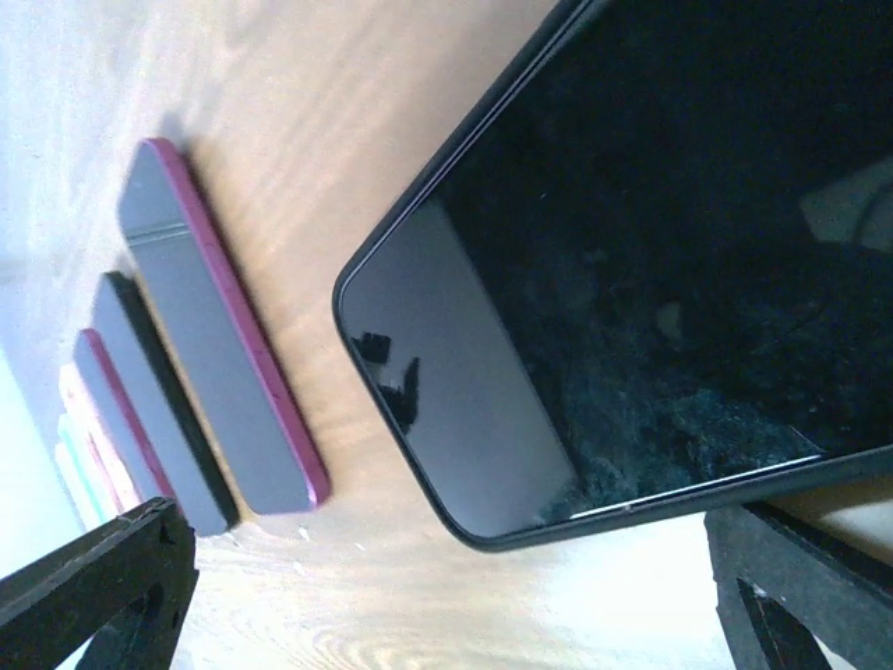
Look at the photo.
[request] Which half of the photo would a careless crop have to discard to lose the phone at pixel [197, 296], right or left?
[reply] Left.
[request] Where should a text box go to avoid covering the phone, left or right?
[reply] Right.
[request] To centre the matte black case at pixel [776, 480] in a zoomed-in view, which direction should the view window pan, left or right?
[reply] Right.
